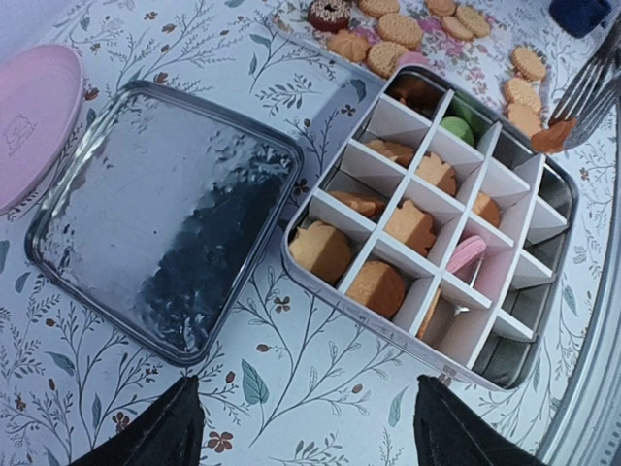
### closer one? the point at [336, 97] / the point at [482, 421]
point at [482, 421]

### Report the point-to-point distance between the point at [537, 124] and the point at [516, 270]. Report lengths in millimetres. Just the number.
167

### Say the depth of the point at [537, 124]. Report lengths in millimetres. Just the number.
268

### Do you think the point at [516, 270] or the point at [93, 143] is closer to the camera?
point at [516, 270]

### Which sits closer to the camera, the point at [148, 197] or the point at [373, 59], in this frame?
point at [148, 197]

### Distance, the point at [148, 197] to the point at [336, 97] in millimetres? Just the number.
176

